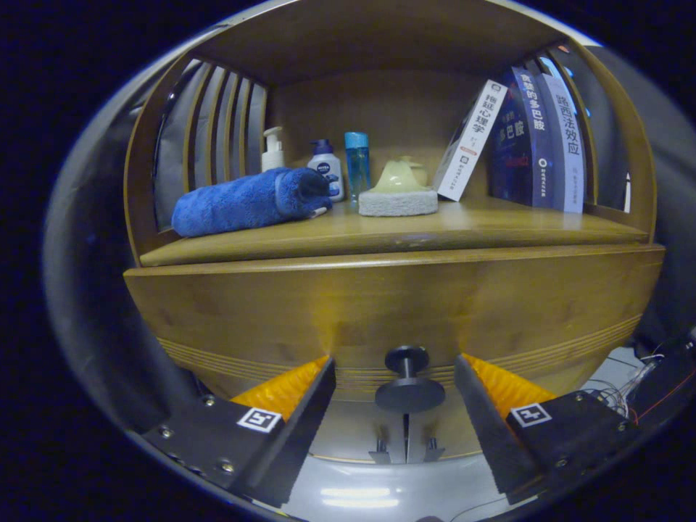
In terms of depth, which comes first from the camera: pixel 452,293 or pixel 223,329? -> pixel 452,293
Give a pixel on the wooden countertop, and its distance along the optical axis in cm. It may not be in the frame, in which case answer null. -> 506,225, 13.1cm
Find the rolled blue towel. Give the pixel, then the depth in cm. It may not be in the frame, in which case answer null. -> 249,201, 20.1cm
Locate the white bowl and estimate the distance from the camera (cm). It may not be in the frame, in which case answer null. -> null
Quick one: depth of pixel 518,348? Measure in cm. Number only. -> 12.4
